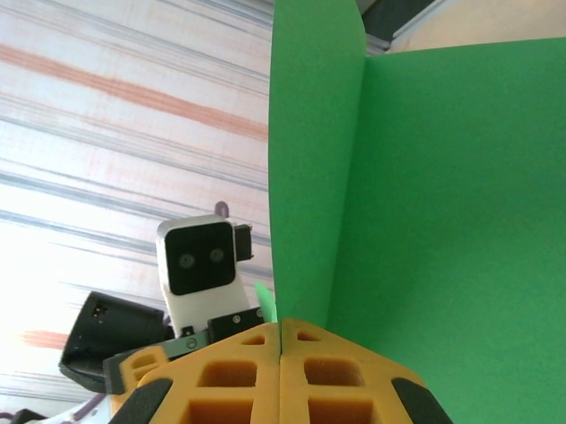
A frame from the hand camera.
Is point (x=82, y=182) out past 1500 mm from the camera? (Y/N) N
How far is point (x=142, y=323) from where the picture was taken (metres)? The depth is 0.258 m.
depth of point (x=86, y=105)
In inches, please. Point (x=86, y=105) sits about 26.5 in away.
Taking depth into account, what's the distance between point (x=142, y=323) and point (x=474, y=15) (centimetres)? The distance is about 54.8 cm.
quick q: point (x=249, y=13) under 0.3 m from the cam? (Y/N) N
